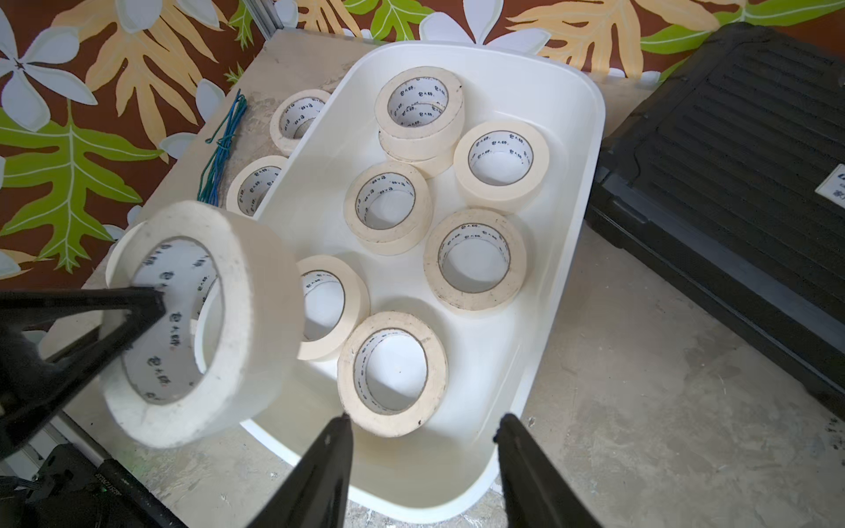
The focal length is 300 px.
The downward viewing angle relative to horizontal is 67°.
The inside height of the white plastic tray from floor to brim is 8.9 cm.
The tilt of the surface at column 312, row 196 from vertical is 11°.
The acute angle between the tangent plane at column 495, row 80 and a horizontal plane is 79°.
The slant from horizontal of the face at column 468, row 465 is 81°.
